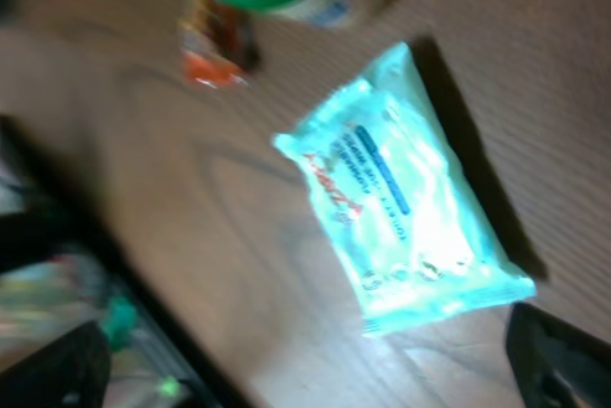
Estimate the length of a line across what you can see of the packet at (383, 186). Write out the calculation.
Physical size ≈ 12.3 cm
Endpoints: (334, 93), (453, 316)
Size in pixels = sqrt((453 - 334)^2 + (316 - 93)^2) = 253 px
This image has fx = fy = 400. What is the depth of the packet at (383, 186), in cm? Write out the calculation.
Distance from the camera = focal length * physical size / size in pixels = 400 * 12.3 / 253 = 19.4 cm
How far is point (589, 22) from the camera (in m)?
0.155
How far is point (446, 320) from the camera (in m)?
0.216
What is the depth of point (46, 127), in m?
0.463
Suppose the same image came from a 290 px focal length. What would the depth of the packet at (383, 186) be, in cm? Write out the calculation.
Distance from the camera = focal length * physical size / size in pixels = 290 * 12.3 / 253 = 14.1 cm
